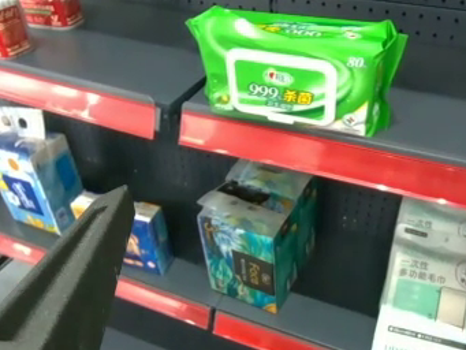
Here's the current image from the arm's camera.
If the image were cropped to keep only x < width / 2, would the white pouch be cut out?
Answer:
Yes.
Which direction should the white pouch be nudged, left or right, to bring it sideways toward the green pack in the picture?
Answer:
Left.
